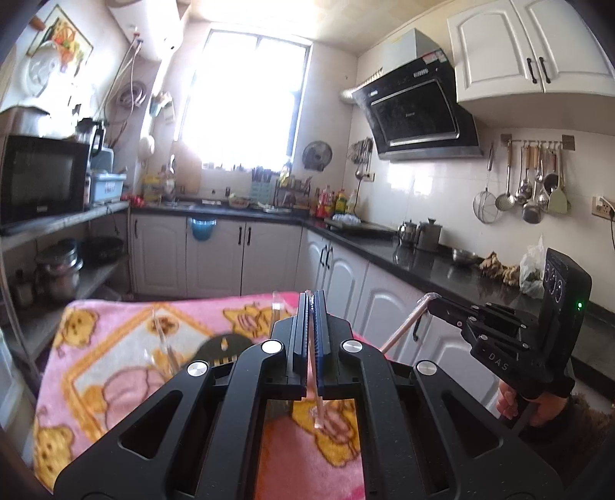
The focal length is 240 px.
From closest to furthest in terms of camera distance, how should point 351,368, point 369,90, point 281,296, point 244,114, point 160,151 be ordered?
point 351,368 < point 281,296 < point 369,90 < point 160,151 < point 244,114

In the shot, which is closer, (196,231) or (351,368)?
(351,368)

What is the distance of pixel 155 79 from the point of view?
1.248 meters

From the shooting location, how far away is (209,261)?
1.537m

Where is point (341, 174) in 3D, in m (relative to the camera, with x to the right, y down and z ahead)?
(0.348, -0.706, 2.277)

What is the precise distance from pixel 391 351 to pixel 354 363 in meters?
0.849

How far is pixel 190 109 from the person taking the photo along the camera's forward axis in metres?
1.774

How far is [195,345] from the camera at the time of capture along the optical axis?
467mm

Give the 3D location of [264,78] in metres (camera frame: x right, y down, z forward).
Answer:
(-0.433, -1.691, 1.941)

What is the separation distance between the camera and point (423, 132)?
1.167 meters

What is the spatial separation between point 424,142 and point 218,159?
67.23 inches

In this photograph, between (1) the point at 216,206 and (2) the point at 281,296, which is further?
(1) the point at 216,206

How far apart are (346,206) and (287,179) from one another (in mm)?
568

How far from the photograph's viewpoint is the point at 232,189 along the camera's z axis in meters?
1.999

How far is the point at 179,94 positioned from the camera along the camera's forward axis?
1.609 m

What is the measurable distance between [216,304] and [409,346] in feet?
2.119

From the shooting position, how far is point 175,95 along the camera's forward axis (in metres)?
1.594
